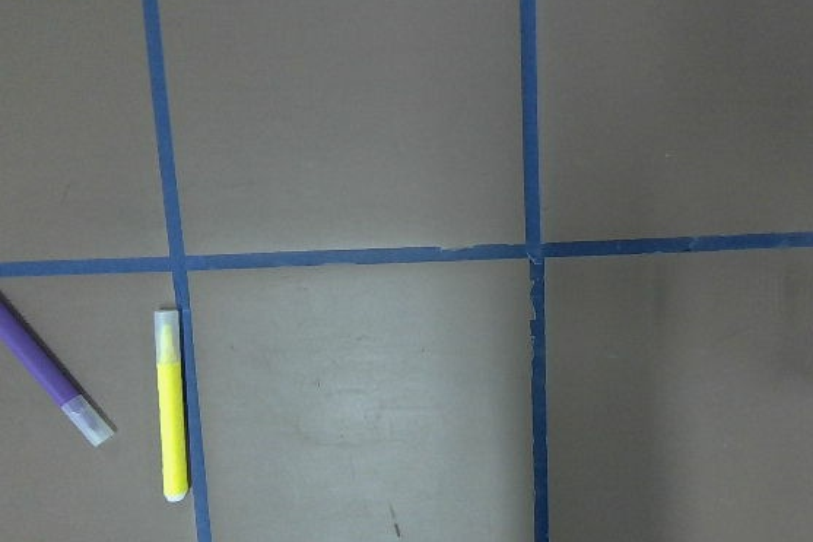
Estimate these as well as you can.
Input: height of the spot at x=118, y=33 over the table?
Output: around 0 centimeters
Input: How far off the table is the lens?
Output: around 46 centimeters
